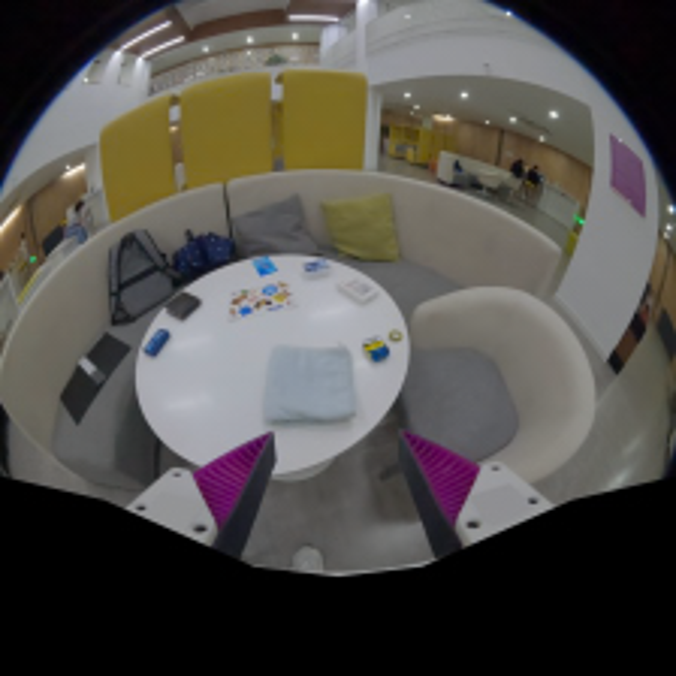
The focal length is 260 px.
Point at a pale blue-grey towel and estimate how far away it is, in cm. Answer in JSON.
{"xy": [303, 384], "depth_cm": 58.5}
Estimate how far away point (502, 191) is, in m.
5.02
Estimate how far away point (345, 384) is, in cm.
58.9
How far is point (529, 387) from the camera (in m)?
0.73
